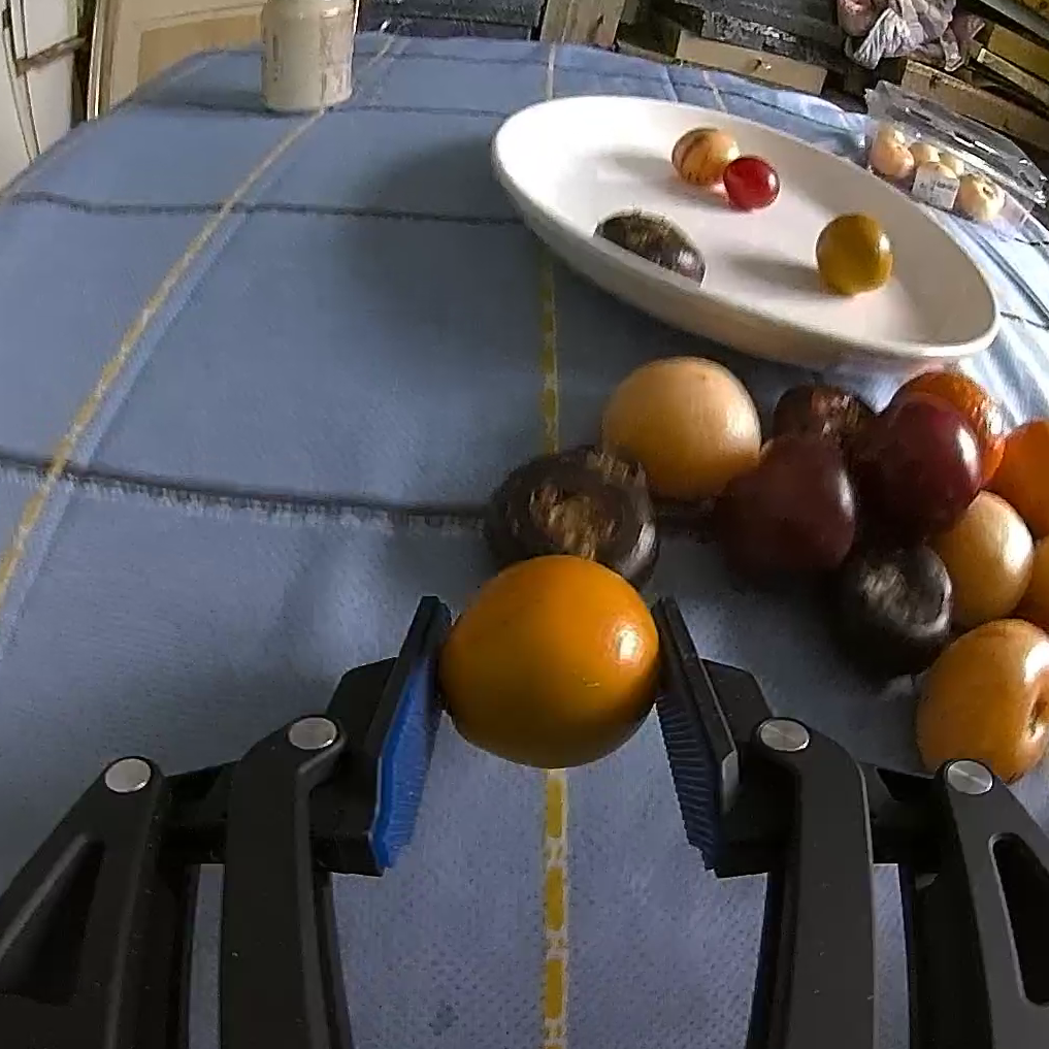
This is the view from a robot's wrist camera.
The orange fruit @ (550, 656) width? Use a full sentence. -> For the orange fruit @ (550, 656), the width is 1.4 inches.
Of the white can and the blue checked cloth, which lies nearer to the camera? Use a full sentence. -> Of the blue checked cloth and the white can, the one nearer the lens is the blue checked cloth.
